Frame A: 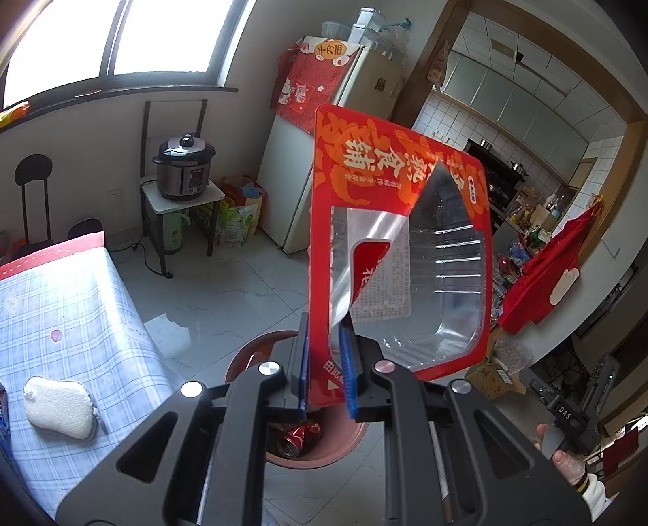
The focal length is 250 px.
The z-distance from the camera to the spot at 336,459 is 12 inches.
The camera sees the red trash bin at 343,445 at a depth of 13 inches.
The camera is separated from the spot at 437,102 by 106 inches.
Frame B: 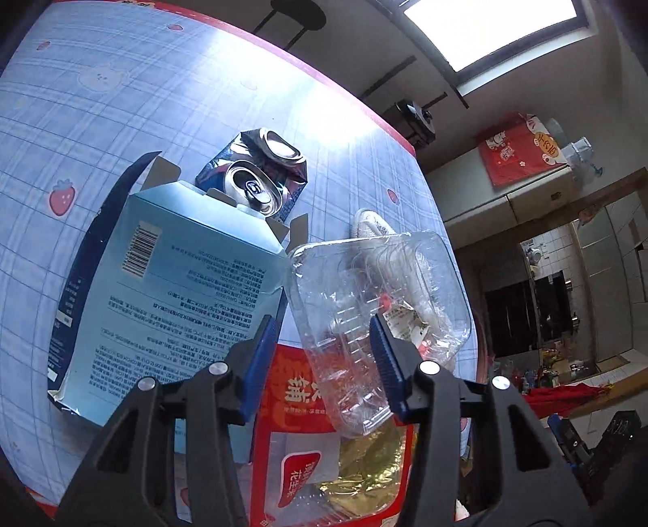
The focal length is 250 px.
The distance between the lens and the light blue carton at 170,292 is 5 inches.
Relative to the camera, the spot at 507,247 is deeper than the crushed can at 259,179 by 62 inches.
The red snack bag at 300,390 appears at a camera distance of 5 inches.
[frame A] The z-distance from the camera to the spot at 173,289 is 45 inches.
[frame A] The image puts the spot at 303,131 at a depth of 49 inches.
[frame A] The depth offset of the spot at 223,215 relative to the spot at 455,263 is 48 inches.
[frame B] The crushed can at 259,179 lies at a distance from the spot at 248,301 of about 4 inches.
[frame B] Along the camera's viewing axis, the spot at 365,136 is 15 inches out.
